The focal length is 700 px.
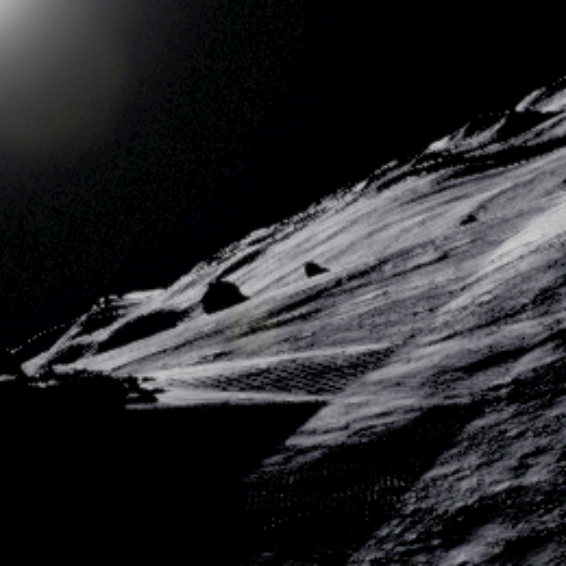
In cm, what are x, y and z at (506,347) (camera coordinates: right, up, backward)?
(502, -146, -1524)

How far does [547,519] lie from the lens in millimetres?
8187

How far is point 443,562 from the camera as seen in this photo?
806 centimetres

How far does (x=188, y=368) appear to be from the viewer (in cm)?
2197

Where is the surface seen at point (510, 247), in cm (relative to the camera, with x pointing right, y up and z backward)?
(752, 106, -2303)

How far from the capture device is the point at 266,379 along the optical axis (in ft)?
58.5

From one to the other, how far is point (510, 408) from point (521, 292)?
672cm

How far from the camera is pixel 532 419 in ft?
37.1

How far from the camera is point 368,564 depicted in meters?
8.57

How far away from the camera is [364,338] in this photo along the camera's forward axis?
20194mm

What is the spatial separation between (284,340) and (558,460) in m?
14.0

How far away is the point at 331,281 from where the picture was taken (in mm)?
31918

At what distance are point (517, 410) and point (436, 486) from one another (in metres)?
2.72

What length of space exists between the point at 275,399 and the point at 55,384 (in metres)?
4.96

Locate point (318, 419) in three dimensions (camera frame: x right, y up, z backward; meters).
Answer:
(0.78, -2.87, -14.29)

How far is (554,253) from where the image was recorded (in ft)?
64.3
